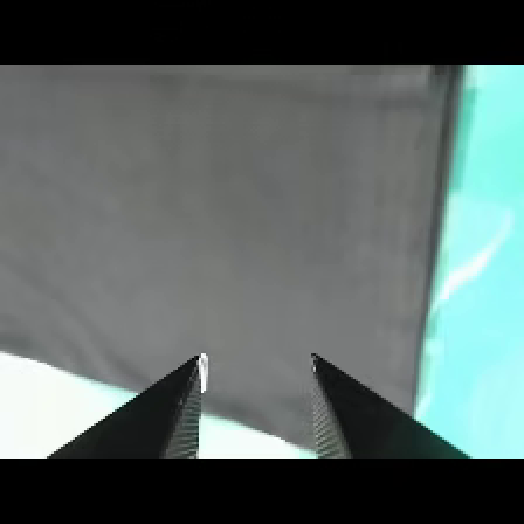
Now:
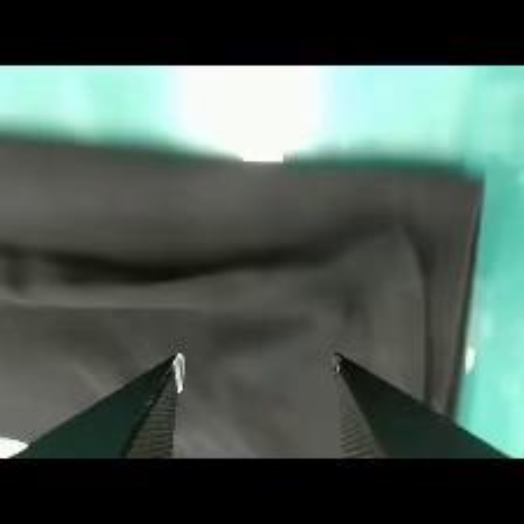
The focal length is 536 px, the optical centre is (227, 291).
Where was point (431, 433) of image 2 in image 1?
on the gripper
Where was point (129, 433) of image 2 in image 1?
on the gripper
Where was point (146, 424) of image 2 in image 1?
on the gripper
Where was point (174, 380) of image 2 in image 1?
on the gripper
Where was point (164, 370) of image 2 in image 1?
on the gripper
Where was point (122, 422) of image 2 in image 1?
on the gripper
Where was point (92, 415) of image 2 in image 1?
on the gripper
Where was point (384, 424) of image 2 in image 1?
on the gripper
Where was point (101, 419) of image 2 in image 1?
on the gripper
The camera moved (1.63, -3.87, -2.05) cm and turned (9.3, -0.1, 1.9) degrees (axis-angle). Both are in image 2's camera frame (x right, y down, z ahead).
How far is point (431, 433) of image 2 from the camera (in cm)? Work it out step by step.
Same point in image 1: it moves with the camera, so can't triangulate
Depth by eye ≈ 11.2 cm
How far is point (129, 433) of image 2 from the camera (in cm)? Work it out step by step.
Same point in image 1: it moves with the camera, so can't triangulate
Depth by eye ≈ 12.1 cm
